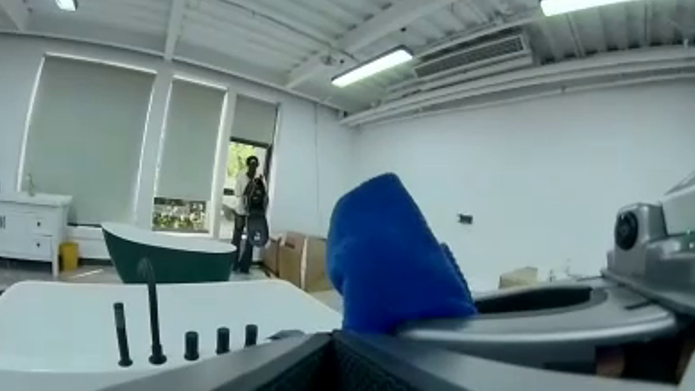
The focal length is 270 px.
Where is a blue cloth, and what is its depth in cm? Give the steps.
Location: (393, 275)
Opposite edges: (330, 274), (437, 242)
Size in pixels = √((437 − 330)² + (274 − 242)²) = 112 px
Real size ≈ 4.8 cm
Distance = focal length × real size / size in pixels = 270 × 4.8 / 112 = 11.6 cm
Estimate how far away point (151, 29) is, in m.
2.470
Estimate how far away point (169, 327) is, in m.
0.863
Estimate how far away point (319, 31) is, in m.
2.636
